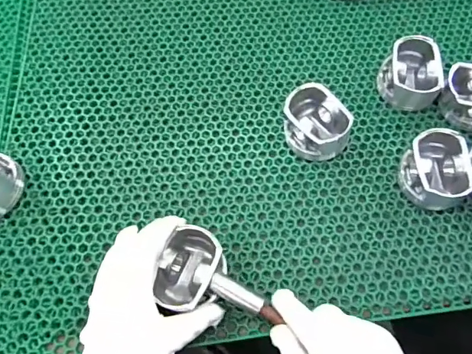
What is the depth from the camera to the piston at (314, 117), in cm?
48.1
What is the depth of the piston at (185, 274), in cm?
41.1
